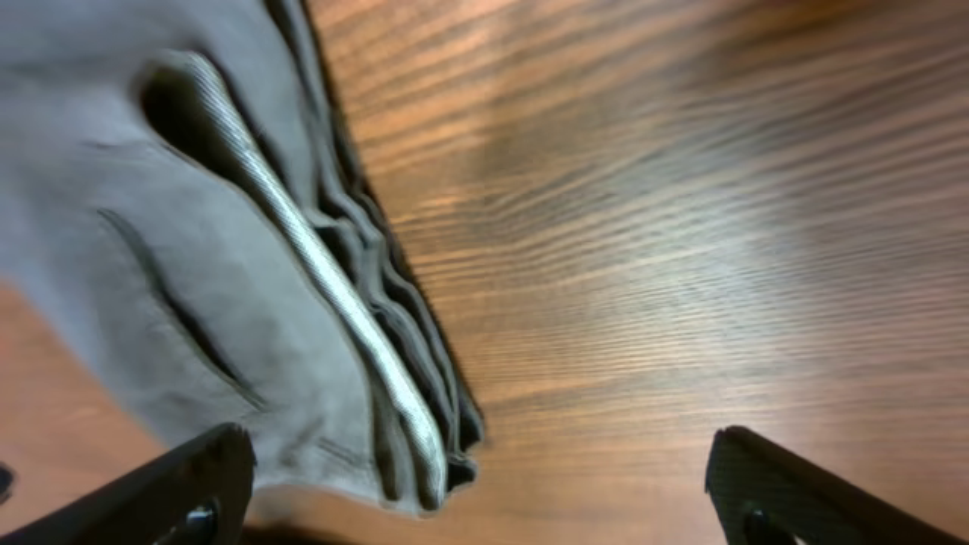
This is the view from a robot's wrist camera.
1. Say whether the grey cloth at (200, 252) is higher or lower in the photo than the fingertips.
higher
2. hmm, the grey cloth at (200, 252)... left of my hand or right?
left
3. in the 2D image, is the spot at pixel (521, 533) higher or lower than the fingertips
lower
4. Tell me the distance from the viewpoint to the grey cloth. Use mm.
222
